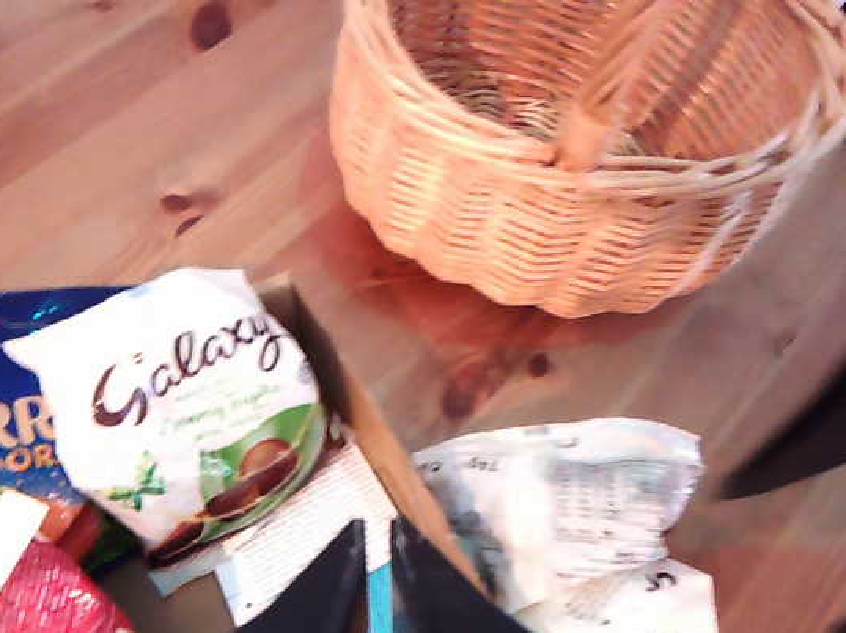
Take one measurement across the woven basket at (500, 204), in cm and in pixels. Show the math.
Real span ≈ 19.9 cm
Edge pixels: (337, 159), (815, 159)
Apparent span = 815 - 337 = 478 px
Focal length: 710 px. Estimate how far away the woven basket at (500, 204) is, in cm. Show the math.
Depth = focal length × real span / apparent span = 710 × 19.9 / 478 = 29.6 cm
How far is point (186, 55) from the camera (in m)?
0.447
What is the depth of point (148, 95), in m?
0.434
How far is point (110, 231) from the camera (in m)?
0.394
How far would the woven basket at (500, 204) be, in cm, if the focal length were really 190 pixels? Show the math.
Depth = focal length × real span / apparent span = 190 × 19.9 / 478 = 7.9 cm
